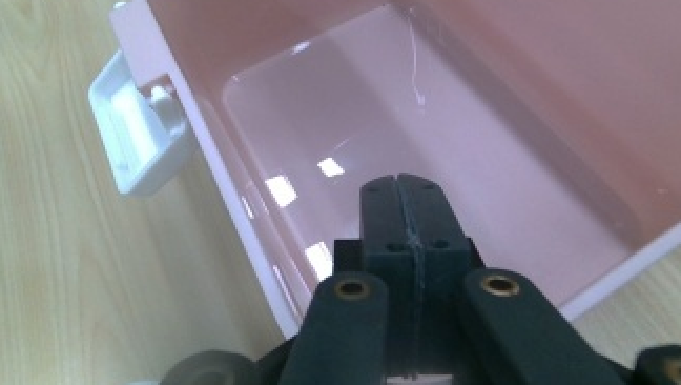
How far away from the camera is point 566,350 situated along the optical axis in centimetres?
5.7

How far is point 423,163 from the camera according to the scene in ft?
0.764

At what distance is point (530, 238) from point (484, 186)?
0.033m

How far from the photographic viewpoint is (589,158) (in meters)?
0.220

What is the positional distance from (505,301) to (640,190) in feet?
0.602

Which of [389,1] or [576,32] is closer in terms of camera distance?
[576,32]

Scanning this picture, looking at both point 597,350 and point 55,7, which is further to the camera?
point 55,7

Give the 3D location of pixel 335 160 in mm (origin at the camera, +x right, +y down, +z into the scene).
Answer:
(-2, -17, 240)

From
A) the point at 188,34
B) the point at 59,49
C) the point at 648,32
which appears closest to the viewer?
the point at 648,32

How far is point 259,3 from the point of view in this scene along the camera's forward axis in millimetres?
248

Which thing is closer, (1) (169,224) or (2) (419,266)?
(2) (419,266)

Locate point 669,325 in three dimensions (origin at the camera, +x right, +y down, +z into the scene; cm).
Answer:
(13.8, 5.5, 18.5)

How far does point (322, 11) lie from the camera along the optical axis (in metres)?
0.272

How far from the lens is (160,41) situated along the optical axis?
11.8cm

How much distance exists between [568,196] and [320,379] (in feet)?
0.642

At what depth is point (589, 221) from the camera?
0.207 metres

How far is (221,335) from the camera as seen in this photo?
20.8cm

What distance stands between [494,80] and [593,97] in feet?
0.169

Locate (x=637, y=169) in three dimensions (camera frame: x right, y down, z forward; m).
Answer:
(0.142, -0.011, 0.211)

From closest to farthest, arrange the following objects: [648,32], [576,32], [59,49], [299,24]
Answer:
[648,32] → [576,32] → [299,24] → [59,49]

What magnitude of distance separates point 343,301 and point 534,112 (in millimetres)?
205

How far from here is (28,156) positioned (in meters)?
0.273

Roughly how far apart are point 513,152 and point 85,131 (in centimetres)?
24.6
